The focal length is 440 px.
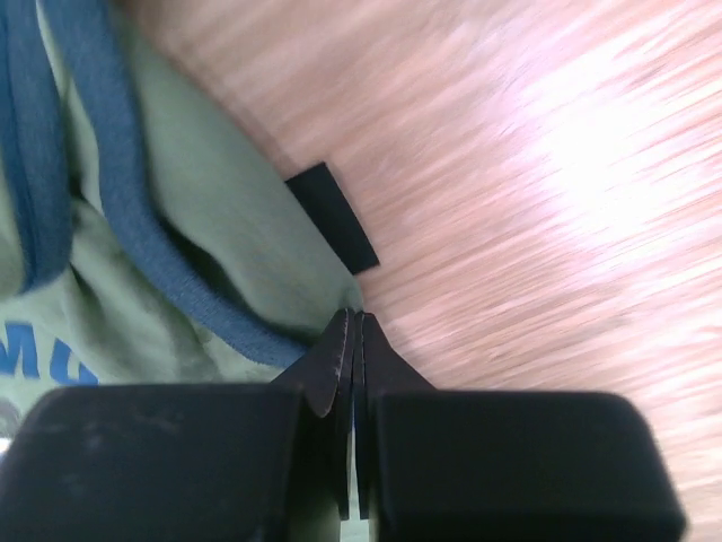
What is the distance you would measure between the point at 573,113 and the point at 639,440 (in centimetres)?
11.6

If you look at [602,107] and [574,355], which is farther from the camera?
[574,355]

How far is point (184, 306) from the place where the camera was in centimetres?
14.2

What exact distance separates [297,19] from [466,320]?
0.109 meters

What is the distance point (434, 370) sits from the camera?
0.166 m

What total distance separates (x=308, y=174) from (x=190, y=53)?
49 mm

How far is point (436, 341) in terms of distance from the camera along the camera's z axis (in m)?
0.161

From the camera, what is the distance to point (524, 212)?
138mm

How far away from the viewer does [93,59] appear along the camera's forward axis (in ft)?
0.382

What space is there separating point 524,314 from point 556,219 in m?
0.035

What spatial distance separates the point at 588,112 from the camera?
0.409 ft

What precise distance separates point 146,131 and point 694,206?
163mm

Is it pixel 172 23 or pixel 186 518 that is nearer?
pixel 186 518

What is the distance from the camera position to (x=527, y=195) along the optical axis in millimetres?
136

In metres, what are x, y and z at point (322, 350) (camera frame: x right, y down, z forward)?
(-0.010, 0.019, 0.105)

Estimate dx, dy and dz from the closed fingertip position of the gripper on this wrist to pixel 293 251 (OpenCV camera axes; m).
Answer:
(-0.019, -0.024, -0.011)

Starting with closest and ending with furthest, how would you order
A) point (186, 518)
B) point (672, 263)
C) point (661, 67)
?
point (186, 518) < point (661, 67) < point (672, 263)

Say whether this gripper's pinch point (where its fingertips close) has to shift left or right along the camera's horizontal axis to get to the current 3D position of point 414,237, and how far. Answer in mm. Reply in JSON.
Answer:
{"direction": "right", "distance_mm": 20}

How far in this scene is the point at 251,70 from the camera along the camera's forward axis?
13.1cm

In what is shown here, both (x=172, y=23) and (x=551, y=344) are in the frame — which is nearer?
(x=172, y=23)

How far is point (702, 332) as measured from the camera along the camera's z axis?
14.8 centimetres

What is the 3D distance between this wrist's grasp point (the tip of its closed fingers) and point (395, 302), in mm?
17

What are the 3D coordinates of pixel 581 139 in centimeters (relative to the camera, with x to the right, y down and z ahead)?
(6.4, -3.8, 12.8)

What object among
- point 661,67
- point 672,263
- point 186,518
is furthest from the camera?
point 672,263

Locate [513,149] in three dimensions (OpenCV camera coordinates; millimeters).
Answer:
(45, -36, 131)

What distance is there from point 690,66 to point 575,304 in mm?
75

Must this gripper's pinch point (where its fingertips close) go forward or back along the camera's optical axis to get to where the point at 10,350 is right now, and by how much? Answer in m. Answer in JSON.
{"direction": "forward", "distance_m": 0.023}
